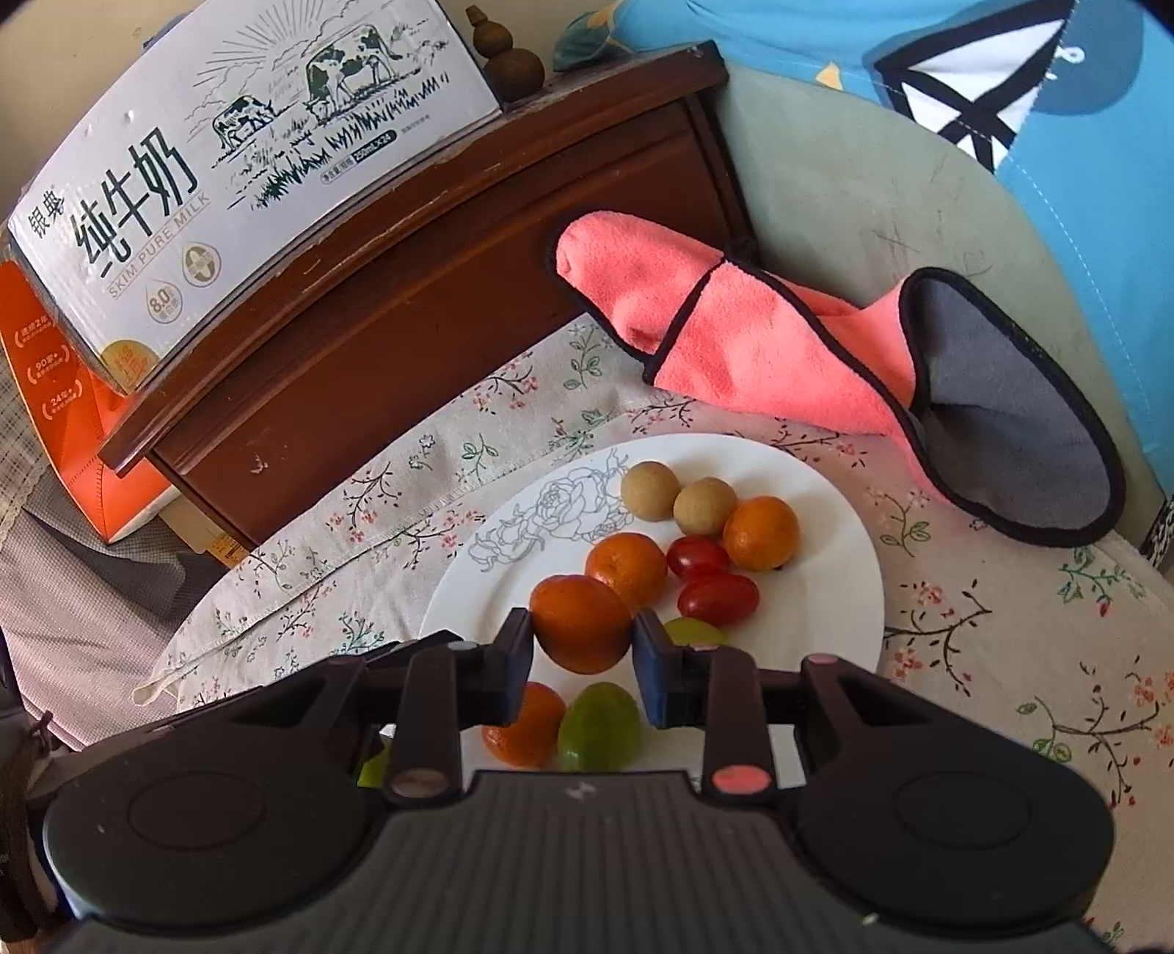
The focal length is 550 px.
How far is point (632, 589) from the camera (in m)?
0.211
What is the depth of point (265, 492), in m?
0.352
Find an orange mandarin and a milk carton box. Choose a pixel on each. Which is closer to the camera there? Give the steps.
Orange mandarin: pixel (580, 622), depth ≈ 13.0 cm
Milk carton box: pixel (257, 169), depth ≈ 26.0 cm
Compare the depths: 13.0 < 26.0
Closer: orange mandarin
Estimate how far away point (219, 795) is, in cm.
4.6
